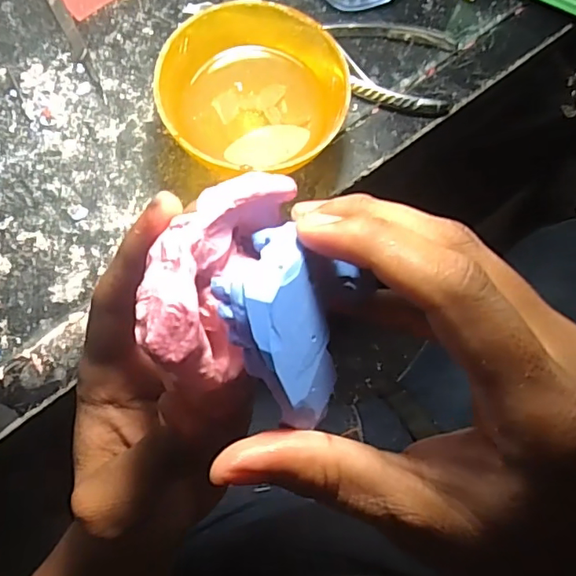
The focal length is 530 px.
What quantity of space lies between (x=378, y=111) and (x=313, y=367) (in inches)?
9.90

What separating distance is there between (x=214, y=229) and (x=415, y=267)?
0.220ft

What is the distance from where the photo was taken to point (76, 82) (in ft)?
1.17

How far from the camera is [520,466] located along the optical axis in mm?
149

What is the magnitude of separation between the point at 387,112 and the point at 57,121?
0.23 metres

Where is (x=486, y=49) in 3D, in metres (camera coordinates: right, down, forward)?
(0.146, -0.178, 0.375)

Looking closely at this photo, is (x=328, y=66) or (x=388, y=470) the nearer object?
(x=388, y=470)

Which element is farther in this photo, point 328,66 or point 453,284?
point 328,66

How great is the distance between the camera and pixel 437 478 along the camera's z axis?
171mm

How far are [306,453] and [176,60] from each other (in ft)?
0.79

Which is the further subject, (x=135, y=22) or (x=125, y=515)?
(x=135, y=22)

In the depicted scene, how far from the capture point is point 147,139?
0.35 m

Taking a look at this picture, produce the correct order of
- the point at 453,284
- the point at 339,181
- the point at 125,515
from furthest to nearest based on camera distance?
the point at 339,181
the point at 125,515
the point at 453,284

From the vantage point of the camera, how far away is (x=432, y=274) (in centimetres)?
14.2

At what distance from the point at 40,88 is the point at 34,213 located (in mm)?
91

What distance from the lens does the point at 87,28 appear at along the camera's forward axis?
1.187 feet

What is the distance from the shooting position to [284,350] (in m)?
0.16

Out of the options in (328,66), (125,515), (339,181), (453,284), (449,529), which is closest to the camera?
(453,284)

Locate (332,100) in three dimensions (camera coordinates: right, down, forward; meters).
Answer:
(0.027, -0.117, 0.317)

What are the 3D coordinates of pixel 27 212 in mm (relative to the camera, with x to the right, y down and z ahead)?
(-169, -50, 339)

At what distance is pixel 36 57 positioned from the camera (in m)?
0.36

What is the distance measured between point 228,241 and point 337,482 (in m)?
0.08

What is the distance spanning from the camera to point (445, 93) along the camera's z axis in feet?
1.21
